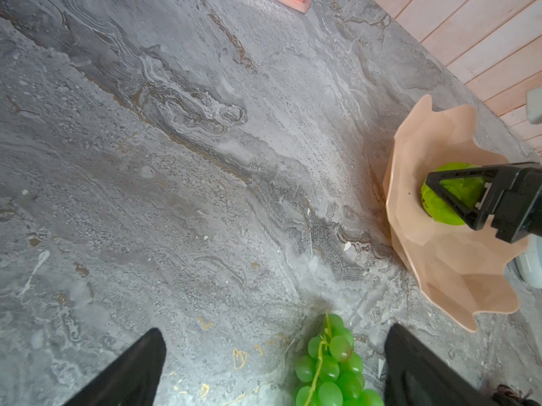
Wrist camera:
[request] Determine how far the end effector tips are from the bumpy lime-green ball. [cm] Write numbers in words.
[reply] twenty-six centimetres
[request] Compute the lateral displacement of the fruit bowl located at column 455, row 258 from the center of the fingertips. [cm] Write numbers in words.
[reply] twenty-four centimetres right
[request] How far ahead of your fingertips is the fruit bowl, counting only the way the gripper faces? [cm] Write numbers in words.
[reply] eighteen centimetres
